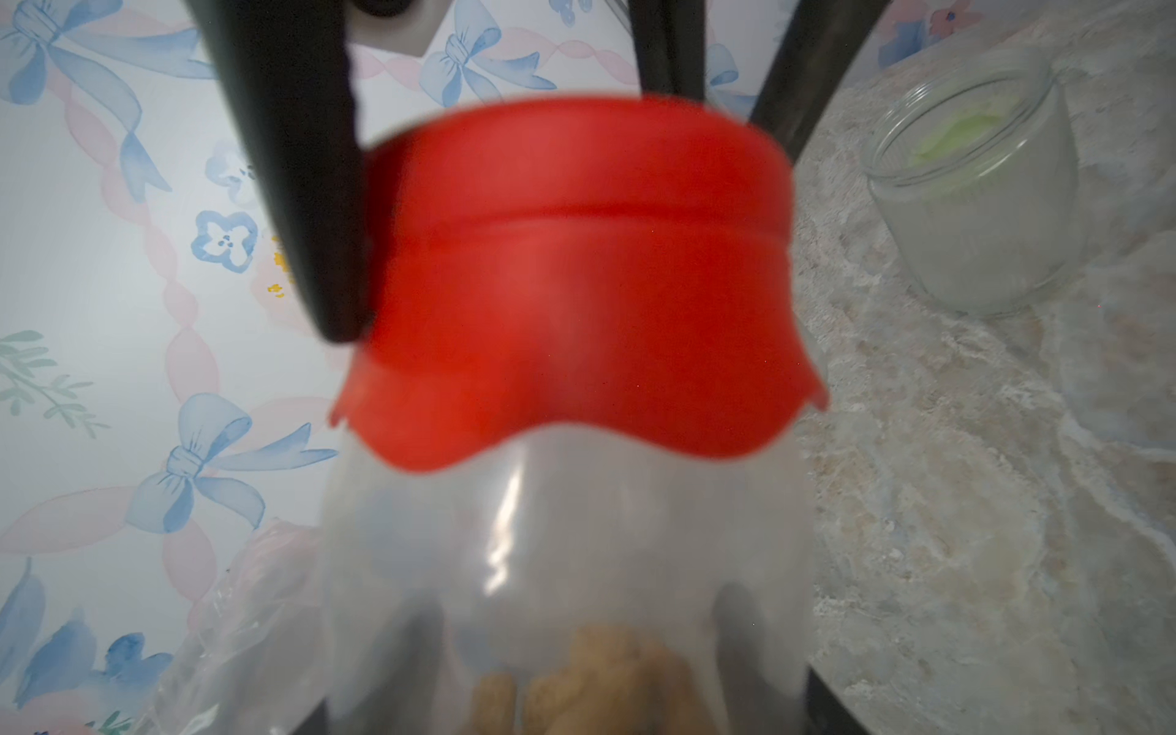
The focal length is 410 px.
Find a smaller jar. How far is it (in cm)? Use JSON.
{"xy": [969, 159], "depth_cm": 20.2}
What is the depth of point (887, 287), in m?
0.34
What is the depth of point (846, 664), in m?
0.24
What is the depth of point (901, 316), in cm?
31.6
